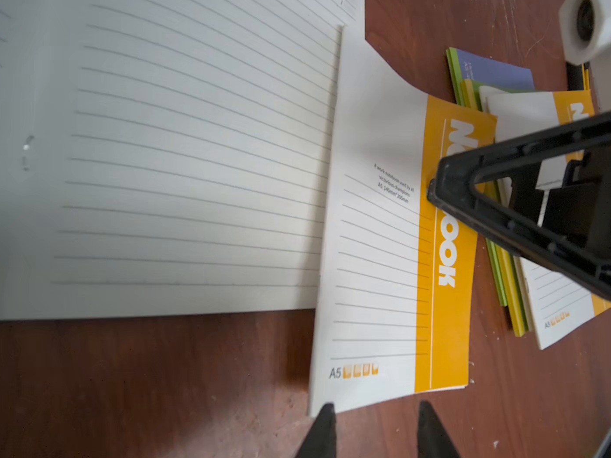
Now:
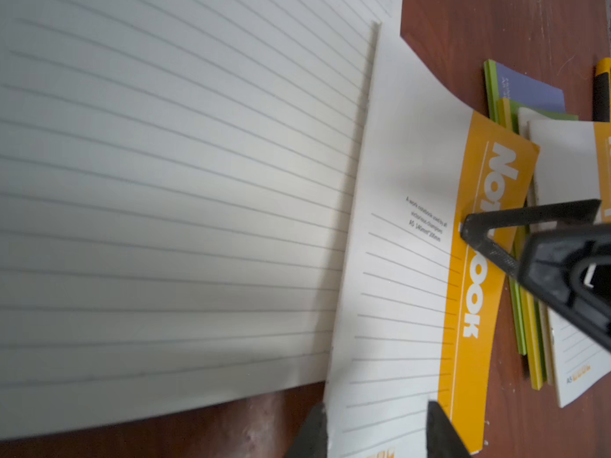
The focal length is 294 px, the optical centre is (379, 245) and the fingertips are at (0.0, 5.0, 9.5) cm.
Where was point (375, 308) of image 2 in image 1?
[354, 249]
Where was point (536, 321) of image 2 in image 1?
[512, 274]
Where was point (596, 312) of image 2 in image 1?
[491, 210]
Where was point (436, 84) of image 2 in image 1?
[392, 73]
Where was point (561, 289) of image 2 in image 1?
[465, 196]
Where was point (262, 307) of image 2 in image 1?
[259, 244]
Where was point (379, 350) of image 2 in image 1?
[359, 282]
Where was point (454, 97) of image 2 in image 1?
[407, 83]
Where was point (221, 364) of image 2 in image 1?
[233, 287]
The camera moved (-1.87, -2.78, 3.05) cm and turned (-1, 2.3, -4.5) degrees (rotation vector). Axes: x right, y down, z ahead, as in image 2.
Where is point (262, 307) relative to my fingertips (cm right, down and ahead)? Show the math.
In image 1: (259, 244)
Lens distortion: small
Without the rotation = (259, 244) rotated by (1, -2.3, 4.5) degrees = (246, 229)
Parallax in y = 229 - 307 = -78 px
Pixels from centre = 229 - 245 = -16 px
Depth = (focal length * move down - pixels from centre * move ahead) / parallax = (294 * (-2.78) - (-16) * 3.05) / (-78) = (-817.32 - (-48.8)) / (-78) = -768.52 / (-78) = 9.9 cm
Right of the camera: about -3.9 cm
Down from the camera: about 1.9 cm
From the fingertips = (right, down, depth) - fingertips = (-3.9, 1.9, 9.9) - (0.0, 5.0, 9.5) = (-3.9, -3.1, 0.4) cm
Would the fingertips close on that exact spot? no
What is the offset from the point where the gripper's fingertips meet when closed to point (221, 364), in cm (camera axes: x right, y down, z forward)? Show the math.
In image 1: (233, 287)
Lens distortion: small
Without the rotation = (233, 287) rotated by (1, -2.3, 4.5) degrees = (216, 270)
Parallax in y = 270 - 364 = -94 px
Pixels from centre = 270 - 245 = 25 px
Depth = (focal length * move down - pixels from centre * move ahead) / parallax = (294 * (-2.78) - 25 * 3.05) / (-94) = (-817.32 - 76.25) / (-94) = -893.57 / (-94) = 9.5 cm
Right of the camera: about -5.1 cm
Down from the camera: about 3.6 cm
From the fingertips = (right, down, depth) - fingertips = (-5.1, 3.6, 9.5) - (0.0, 5.0, 9.5) = (-5.1, -1.4, 0.0) cm
Would the fingertips close on that exact spot? no
